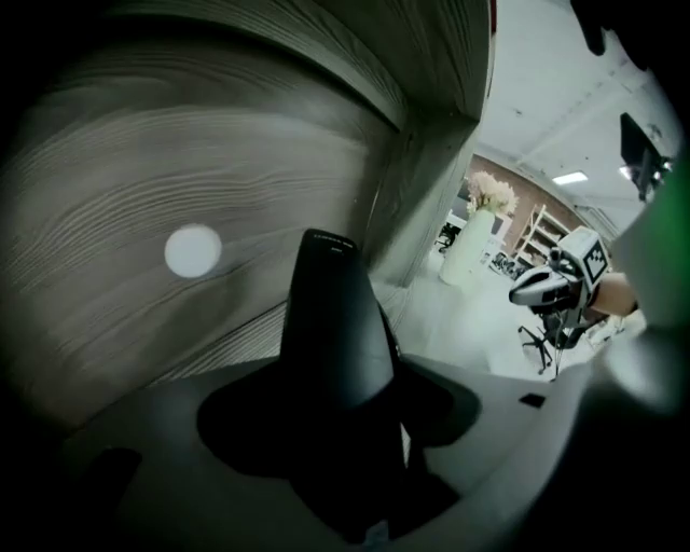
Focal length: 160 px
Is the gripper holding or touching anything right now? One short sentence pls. I can't tell for sure, since the area around the dark gripper is too shadowy to see any contact.
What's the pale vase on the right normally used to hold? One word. Flowers
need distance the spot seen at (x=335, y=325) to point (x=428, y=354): about 7.6 inches
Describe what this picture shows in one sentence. A dark, fisheye wrist-camera view shows a black gripper part in front of a wood-grain surface with a white round spot, with a vase of flowers, another gripper-like device with a black-and-white marker tag, and a bright room on the right.
